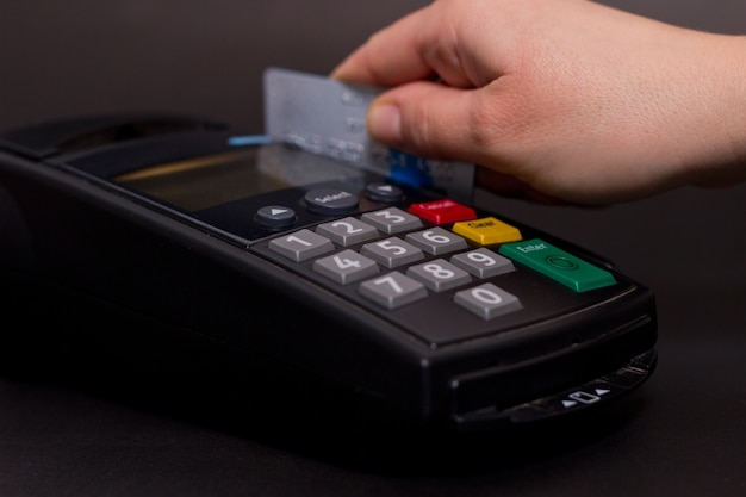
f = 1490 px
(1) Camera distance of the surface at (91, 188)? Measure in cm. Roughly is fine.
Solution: 43 centimetres.
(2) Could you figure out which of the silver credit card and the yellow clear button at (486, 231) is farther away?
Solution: The silver credit card.
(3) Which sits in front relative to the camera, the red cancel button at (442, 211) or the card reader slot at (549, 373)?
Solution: The card reader slot.
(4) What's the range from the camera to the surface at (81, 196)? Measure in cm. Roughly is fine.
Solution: 43 centimetres.
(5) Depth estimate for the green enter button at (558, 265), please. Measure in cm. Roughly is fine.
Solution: 41 centimetres.
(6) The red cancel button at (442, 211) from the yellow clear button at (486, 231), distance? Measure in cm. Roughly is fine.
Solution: 2 centimetres.
